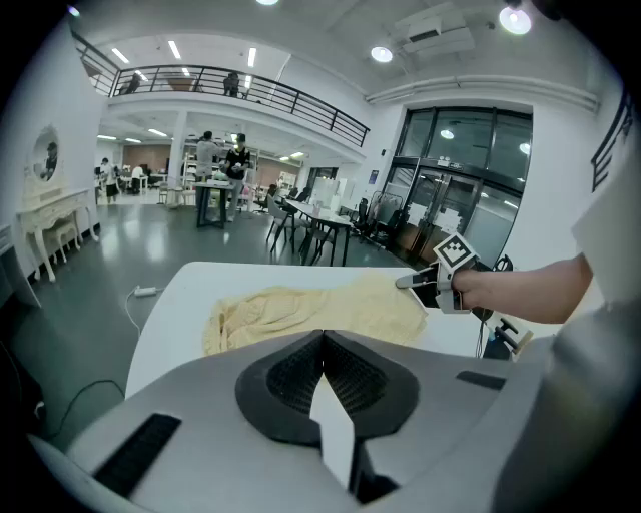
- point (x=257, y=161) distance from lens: 3.58 m
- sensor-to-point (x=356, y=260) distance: 3.03 m
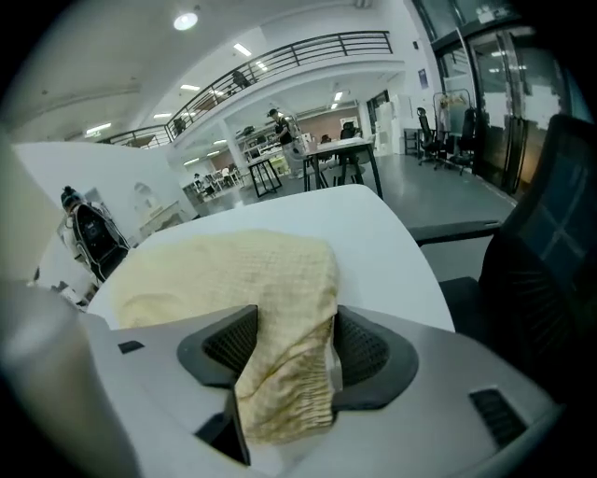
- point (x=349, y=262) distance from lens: 0.15 m
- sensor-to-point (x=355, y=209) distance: 0.22 m
